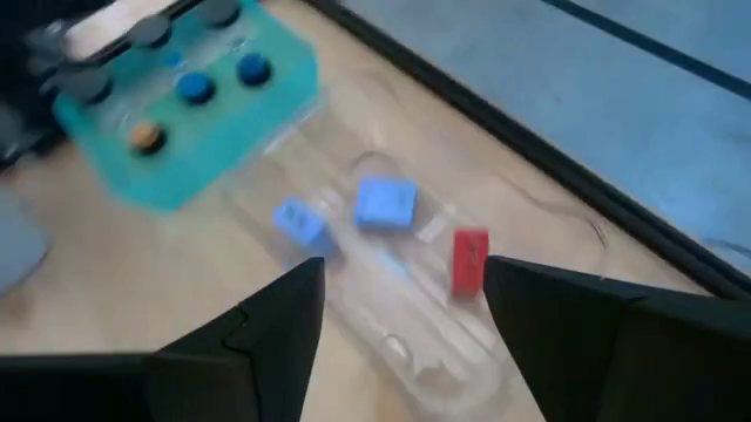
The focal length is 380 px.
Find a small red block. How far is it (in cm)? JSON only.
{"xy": [471, 238], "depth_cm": 30.7}
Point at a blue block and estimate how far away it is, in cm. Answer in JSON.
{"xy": [387, 194], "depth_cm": 36.4}
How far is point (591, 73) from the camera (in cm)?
145.3
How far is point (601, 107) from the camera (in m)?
1.386
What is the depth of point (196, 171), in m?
0.408
